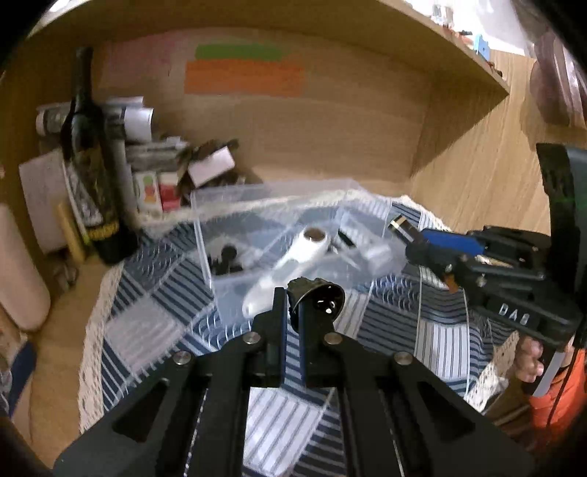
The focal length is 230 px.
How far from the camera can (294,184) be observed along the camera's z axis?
321 millimetres

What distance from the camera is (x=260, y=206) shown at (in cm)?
35.3

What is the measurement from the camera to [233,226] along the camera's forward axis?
0.33m

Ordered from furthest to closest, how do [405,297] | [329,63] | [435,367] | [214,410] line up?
[329,63], [405,297], [435,367], [214,410]

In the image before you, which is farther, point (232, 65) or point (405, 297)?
point (232, 65)

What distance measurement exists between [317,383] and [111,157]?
31.6 centimetres

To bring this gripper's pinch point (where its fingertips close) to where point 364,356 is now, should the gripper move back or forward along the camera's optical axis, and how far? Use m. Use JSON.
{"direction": "back", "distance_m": 0.061}

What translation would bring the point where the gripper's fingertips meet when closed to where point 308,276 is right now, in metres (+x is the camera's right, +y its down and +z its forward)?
(0.014, 0.001, 0.075)

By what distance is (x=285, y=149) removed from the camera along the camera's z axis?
410 mm

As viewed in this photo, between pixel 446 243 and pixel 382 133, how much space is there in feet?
1.22

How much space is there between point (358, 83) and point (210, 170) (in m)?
0.32

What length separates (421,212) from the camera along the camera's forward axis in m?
0.43

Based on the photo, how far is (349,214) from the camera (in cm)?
37.8

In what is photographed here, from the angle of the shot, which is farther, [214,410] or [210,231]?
[210,231]

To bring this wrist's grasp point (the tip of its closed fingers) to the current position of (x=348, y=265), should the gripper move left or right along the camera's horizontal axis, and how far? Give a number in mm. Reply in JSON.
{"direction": "right", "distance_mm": 57}

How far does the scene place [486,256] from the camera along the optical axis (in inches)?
5.12

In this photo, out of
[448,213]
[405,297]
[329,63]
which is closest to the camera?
[405,297]

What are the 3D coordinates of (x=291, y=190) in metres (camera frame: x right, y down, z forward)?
(-0.003, -0.070, 0.331)

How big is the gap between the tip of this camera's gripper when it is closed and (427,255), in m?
0.10

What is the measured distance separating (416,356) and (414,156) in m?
0.47

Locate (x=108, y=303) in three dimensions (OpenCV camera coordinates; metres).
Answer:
(-0.211, 0.076, 0.185)

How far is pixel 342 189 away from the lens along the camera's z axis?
36.6 centimetres

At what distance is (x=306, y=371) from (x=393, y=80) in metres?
0.52

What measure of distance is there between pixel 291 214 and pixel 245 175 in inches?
5.02

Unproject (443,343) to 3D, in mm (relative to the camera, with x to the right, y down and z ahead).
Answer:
(178, 125, 201)

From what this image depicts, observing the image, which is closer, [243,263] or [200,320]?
[200,320]

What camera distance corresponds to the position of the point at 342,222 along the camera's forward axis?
15.25 inches
